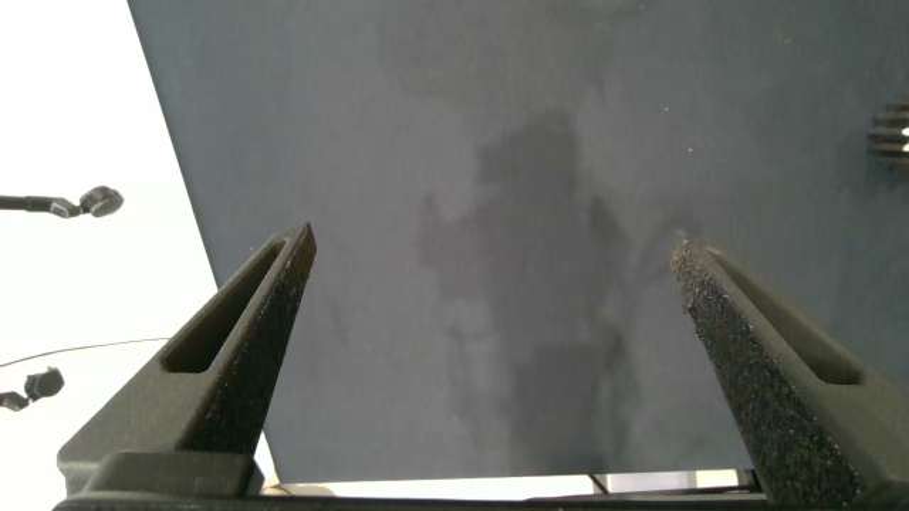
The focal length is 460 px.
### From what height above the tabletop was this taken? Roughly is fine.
0.29 meters

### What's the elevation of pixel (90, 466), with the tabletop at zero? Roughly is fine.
0.25 meters

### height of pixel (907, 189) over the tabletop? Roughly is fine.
0.00 meters

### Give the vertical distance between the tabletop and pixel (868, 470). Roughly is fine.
0.23 meters

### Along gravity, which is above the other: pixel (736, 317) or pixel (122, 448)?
pixel (122, 448)

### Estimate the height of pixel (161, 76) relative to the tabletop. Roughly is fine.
0.00 meters

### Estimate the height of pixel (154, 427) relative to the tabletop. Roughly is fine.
0.24 meters

